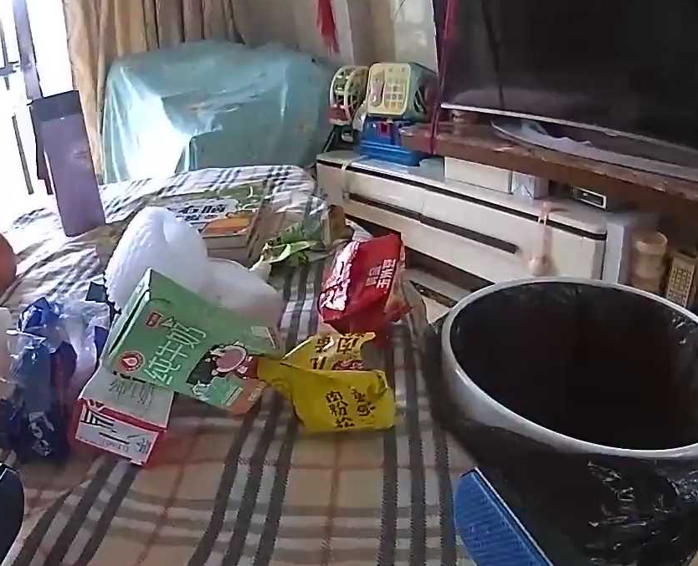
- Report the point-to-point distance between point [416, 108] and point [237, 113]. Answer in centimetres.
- 68 centimetres
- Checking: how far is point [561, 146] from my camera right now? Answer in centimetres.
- 120 centimetres
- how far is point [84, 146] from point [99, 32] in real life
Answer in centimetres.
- 205 centimetres
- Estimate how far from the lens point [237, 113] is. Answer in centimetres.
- 186 centimetres
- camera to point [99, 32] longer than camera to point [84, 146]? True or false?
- true
